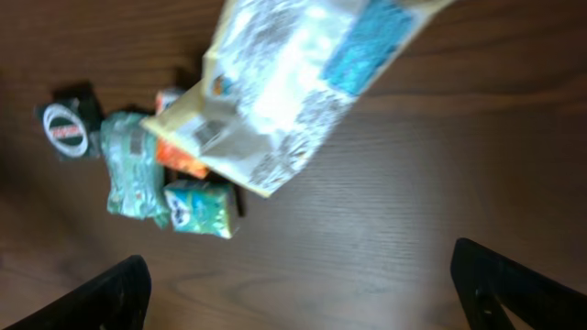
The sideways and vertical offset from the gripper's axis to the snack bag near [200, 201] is 8.9 centimetres left and 8.2 centimetres down.
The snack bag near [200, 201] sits 28.8 centimetres from the camera.
